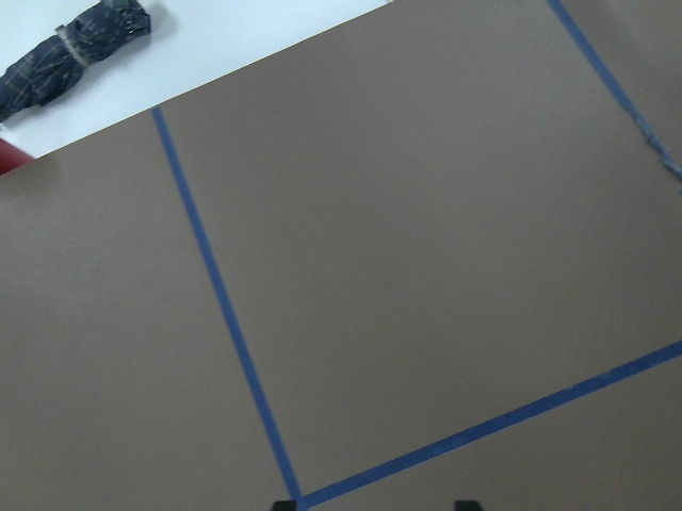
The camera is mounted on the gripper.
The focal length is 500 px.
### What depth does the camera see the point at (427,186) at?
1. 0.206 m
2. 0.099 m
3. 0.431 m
3. 0.431 m

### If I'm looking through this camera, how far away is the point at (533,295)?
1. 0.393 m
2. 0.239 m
1. 0.393 m

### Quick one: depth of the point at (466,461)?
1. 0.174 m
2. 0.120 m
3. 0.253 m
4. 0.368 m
4. 0.368 m

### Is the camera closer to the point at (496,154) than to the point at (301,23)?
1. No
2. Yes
2. Yes

